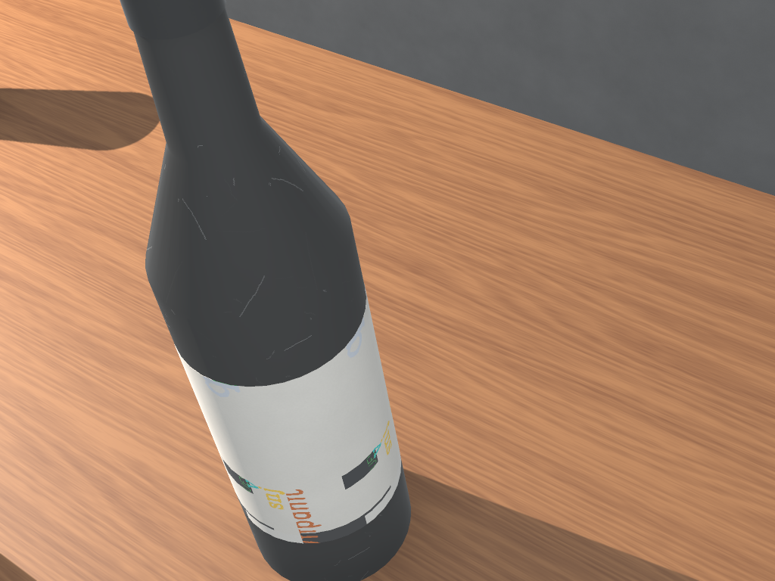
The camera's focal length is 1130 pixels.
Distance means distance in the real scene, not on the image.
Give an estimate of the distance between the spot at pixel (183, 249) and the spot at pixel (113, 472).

Approximately 23.9 centimetres.

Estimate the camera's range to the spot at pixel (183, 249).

Approximately 37.8 centimetres.

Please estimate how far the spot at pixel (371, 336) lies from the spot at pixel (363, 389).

Approximately 2.1 centimetres.

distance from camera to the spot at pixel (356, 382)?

Approximately 43.4 centimetres.

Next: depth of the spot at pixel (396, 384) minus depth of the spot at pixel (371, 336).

Approximately 15.4 centimetres.

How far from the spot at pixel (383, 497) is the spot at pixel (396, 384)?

Approximately 11.0 centimetres.

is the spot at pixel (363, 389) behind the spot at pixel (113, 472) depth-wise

No.

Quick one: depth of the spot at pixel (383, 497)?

Approximately 49.1 centimetres.

